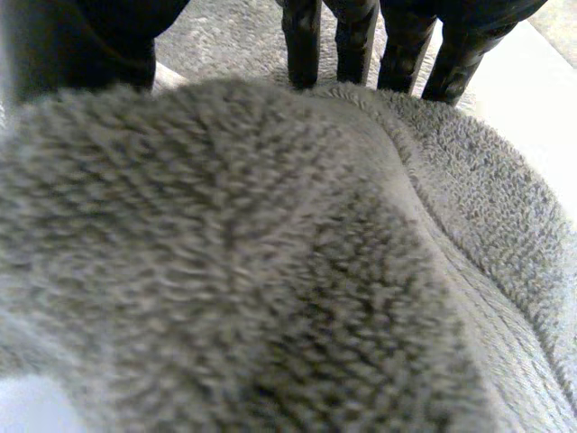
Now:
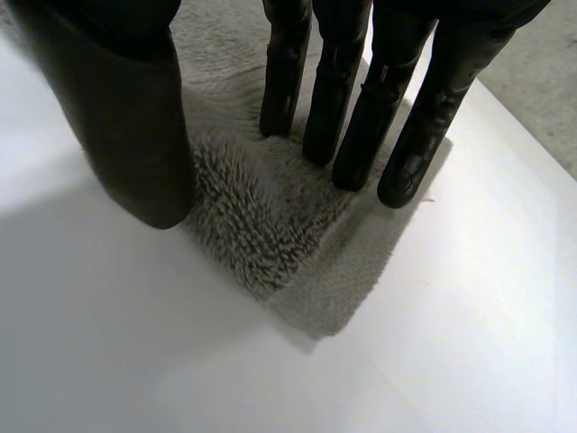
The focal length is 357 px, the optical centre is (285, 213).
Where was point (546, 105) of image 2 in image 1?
out of view
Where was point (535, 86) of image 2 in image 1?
out of view
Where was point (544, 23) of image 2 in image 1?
out of view
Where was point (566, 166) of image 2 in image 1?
out of view
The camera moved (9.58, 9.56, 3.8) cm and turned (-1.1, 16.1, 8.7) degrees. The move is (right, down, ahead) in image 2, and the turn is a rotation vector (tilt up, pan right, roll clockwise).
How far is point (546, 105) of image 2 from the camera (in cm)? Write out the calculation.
In image 1: out of view, so can't triangulate
Depth ≈ 50.3 cm
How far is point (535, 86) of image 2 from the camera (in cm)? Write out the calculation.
In image 1: out of view, so can't triangulate
Depth ≈ 50.2 cm
